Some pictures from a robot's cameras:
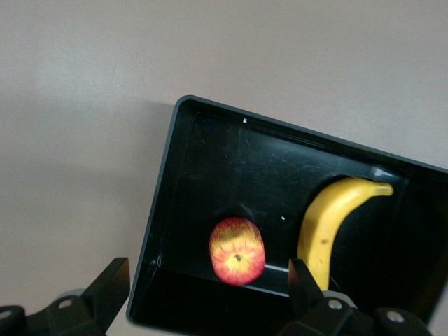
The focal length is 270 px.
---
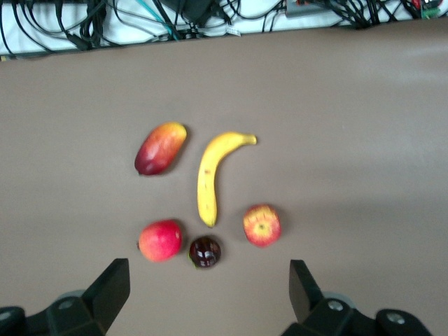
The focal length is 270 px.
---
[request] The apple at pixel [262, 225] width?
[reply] ~64 mm.
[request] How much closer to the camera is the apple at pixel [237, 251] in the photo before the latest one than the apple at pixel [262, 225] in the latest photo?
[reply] 161 mm.
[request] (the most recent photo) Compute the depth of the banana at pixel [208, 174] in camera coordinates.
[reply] ~499 mm.
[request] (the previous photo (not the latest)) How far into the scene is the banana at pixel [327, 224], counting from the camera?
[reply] ~332 mm.
